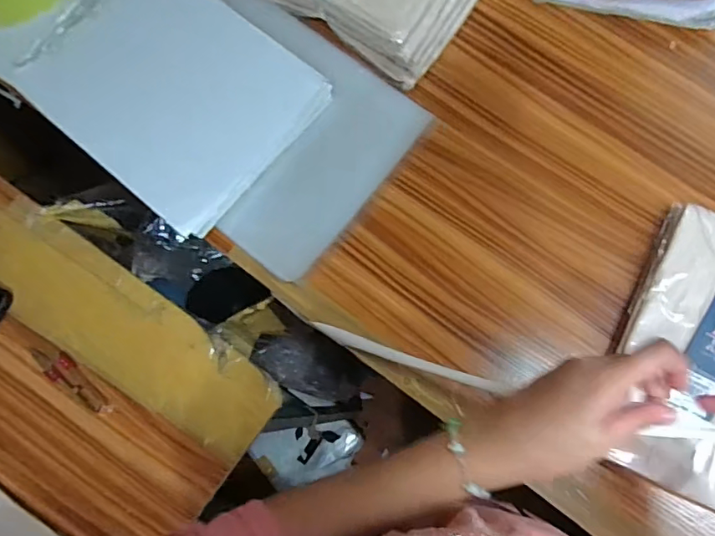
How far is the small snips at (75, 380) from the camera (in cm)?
52.9
